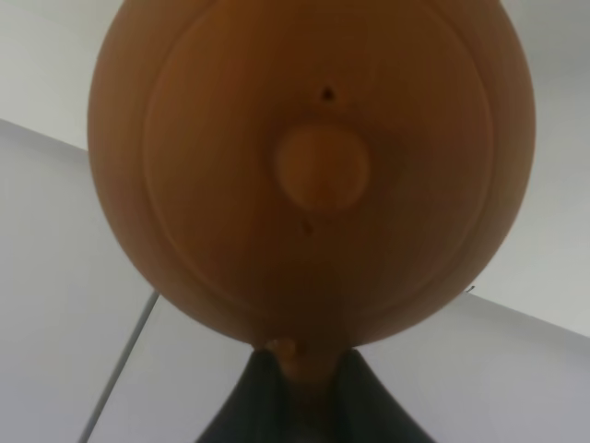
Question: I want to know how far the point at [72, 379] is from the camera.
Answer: The point at [72, 379] sits about 28.8 cm away.

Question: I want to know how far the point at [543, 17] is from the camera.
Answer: The point at [543, 17] sits about 16.8 cm away.

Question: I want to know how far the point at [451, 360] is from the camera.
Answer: The point at [451, 360] sits about 30.7 cm away.

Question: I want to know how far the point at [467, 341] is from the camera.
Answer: The point at [467, 341] sits about 30.6 cm away.

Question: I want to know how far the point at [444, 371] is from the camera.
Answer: The point at [444, 371] sits about 30.7 cm away.

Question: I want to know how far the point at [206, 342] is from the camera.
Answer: The point at [206, 342] sits about 29.4 cm away.

